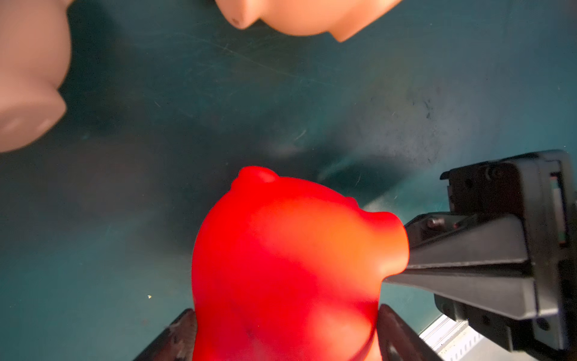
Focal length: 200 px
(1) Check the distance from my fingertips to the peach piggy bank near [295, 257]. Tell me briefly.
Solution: Measured from the fingertips, the peach piggy bank near [295, 257] is 1.0 in away.
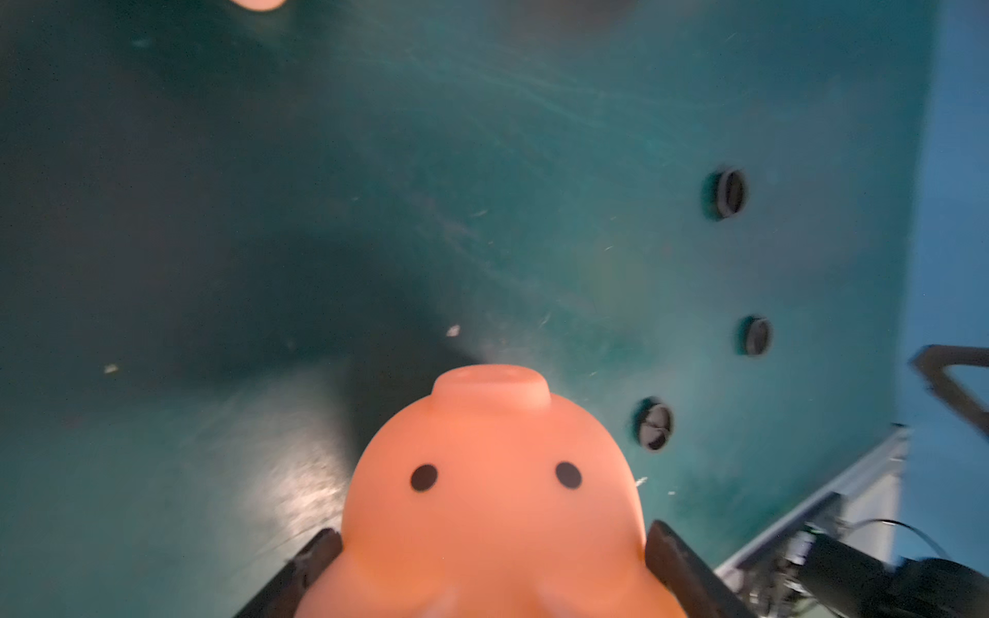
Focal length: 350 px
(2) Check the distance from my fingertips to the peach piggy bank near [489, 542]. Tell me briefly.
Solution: Measured from the fingertips, the peach piggy bank near [489, 542] is 0.2 in away.
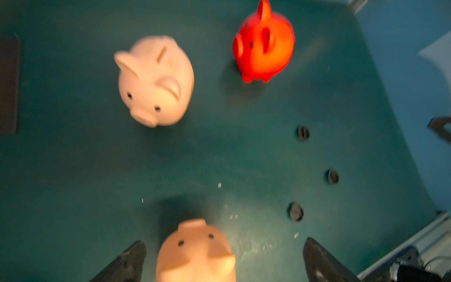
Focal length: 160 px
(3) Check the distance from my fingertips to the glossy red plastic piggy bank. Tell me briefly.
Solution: Measured from the fingertips, the glossy red plastic piggy bank is 11.5 in away.
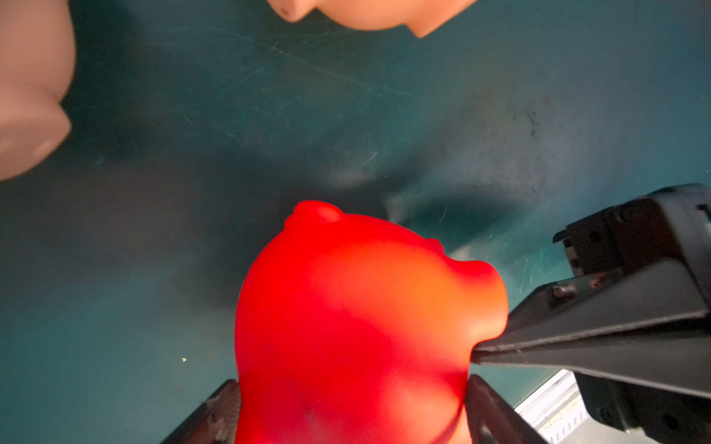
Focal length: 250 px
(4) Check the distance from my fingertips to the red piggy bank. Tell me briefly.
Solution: Measured from the fingertips, the red piggy bank is 0.9 in away.
